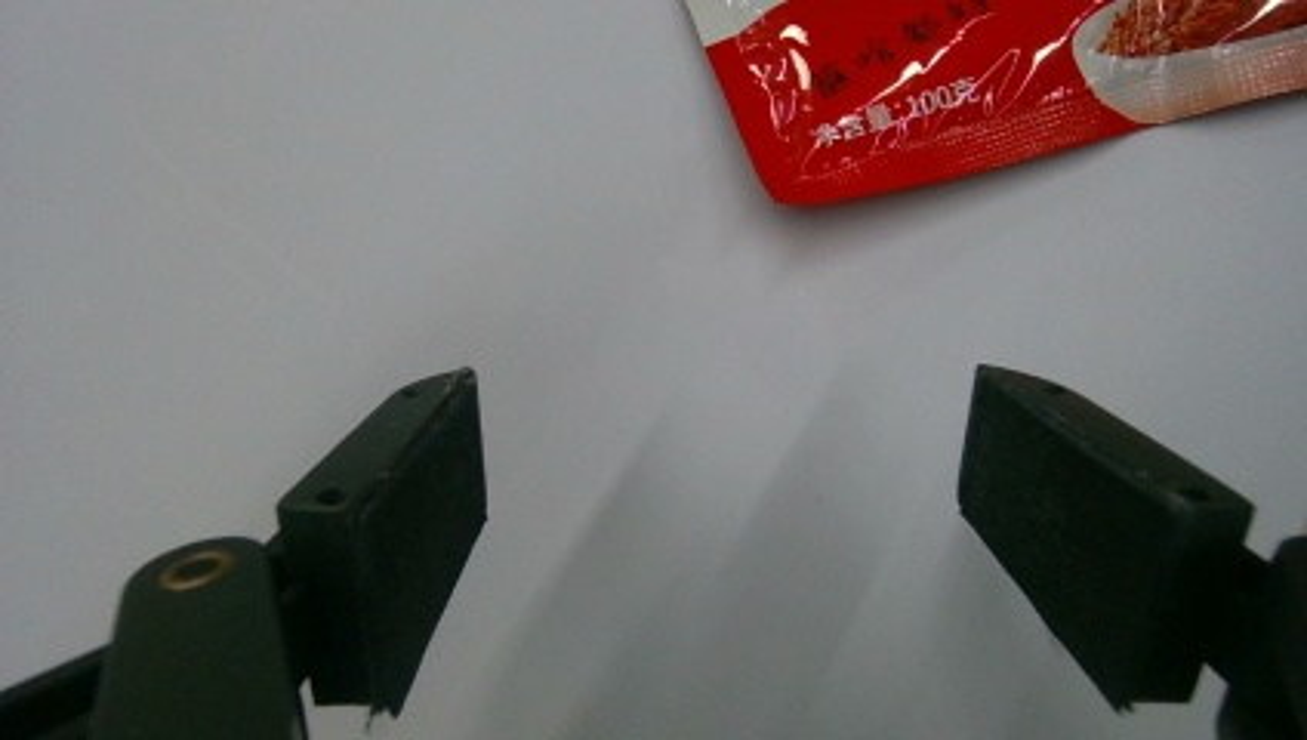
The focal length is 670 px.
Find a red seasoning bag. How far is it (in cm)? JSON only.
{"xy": [901, 94], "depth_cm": 14.9}
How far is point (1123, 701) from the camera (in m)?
0.071
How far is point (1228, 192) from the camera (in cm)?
14.1
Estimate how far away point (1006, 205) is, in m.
0.149
